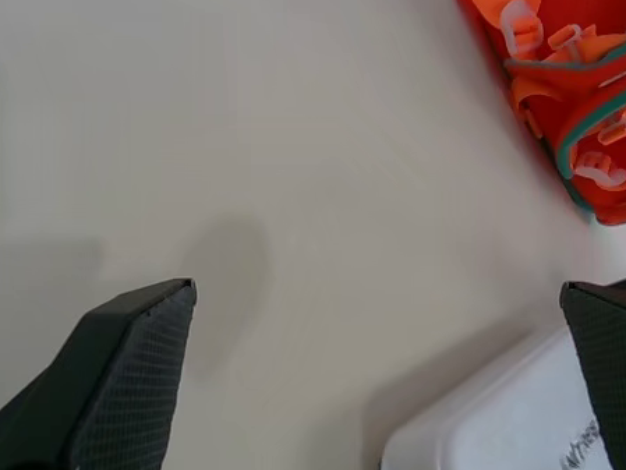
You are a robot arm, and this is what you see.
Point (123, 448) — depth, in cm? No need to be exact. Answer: about 7 centimeters
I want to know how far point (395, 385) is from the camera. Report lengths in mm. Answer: about 176 millimeters
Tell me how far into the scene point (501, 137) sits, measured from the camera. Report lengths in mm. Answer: about 339 millimeters
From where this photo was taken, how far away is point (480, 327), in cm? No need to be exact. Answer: about 23 centimeters
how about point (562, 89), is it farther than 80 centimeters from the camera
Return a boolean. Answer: false
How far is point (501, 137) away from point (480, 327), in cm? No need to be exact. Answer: about 15 centimeters
